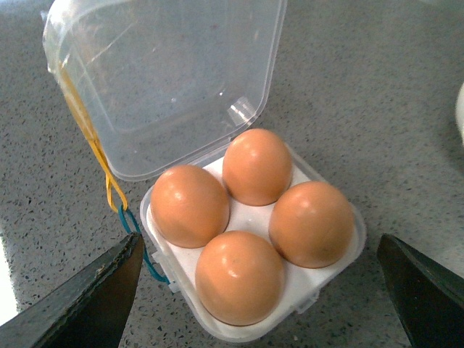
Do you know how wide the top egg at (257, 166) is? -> The top egg at (257, 166) has a width of 4.0 cm.
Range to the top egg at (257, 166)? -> Measured from the camera, the top egg at (257, 166) is 15.8 cm away.
